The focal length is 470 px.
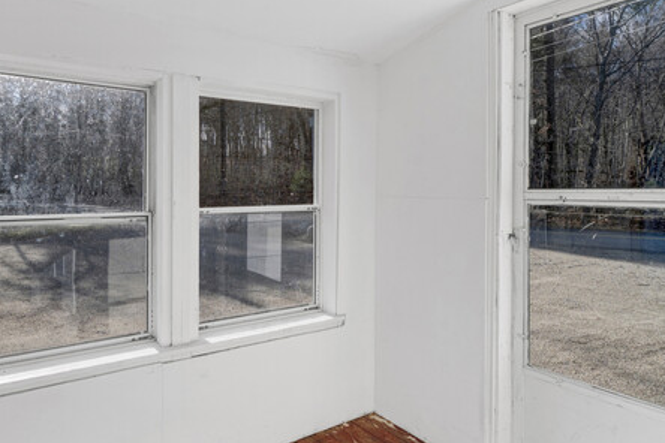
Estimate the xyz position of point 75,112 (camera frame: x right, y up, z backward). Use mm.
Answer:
(-1175, 497, -2022)

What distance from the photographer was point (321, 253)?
116 inches

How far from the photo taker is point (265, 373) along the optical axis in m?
2.57

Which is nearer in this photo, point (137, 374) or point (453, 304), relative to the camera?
point (137, 374)

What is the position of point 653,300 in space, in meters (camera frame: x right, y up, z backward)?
(1.28, -0.32, -2.10)

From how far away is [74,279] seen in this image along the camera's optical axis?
205cm

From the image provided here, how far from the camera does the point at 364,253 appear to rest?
3016 mm

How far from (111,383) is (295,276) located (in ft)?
4.03

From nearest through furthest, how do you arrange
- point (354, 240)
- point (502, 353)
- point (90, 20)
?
point (90, 20), point (502, 353), point (354, 240)

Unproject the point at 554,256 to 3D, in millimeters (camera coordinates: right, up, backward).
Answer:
(1032, -166, -2393)

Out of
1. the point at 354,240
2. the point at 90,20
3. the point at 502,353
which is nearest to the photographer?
the point at 90,20

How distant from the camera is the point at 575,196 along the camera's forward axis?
7.55ft

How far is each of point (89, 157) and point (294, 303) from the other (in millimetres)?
1460

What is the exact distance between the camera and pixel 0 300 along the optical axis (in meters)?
1.86

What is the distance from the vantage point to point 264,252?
2737mm

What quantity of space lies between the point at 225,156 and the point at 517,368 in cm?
185

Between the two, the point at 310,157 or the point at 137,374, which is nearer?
the point at 137,374

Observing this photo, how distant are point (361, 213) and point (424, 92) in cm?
79

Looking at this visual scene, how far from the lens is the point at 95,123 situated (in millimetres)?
2080

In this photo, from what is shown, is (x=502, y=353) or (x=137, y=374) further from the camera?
(x=502, y=353)

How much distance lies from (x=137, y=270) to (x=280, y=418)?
1.16m

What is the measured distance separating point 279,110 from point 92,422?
1.87 m

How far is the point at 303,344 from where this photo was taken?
273 cm
